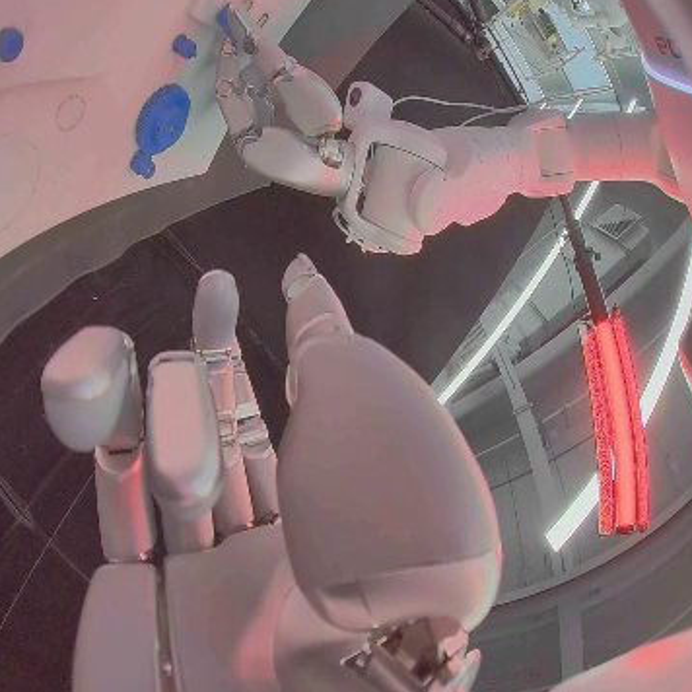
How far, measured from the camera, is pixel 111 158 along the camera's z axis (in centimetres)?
15.4

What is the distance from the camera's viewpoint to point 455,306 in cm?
129.3

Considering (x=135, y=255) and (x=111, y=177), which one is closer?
(x=111, y=177)

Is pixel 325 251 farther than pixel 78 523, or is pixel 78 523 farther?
pixel 325 251

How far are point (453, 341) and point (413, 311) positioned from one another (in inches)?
11.78

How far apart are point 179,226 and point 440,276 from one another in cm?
111.7

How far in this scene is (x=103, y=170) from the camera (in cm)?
15.3

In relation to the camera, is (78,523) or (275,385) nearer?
(78,523)

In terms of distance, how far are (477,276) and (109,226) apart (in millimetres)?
1435

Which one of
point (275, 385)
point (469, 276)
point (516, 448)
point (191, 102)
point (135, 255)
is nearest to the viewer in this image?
point (191, 102)

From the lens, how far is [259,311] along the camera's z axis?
0.93m

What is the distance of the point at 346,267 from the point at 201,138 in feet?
2.73

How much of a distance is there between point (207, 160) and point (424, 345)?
46.69 inches

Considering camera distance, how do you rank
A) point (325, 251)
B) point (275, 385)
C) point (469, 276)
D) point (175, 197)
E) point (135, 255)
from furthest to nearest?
point (469, 276)
point (325, 251)
point (275, 385)
point (135, 255)
point (175, 197)

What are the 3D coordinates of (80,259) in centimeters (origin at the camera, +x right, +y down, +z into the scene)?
(-29.9, -8.9, 19.4)

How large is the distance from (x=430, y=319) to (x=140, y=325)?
3.954 ft

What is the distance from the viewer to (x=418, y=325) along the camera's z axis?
127.3cm

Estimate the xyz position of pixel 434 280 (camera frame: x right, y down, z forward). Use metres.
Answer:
(0.424, -0.248, 1.219)

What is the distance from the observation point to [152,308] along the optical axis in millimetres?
609

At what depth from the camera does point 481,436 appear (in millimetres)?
2633

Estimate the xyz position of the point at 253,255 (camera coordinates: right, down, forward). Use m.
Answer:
(-0.338, -0.277, 0.922)

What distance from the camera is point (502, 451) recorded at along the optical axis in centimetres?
248.2

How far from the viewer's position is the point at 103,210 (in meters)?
0.20
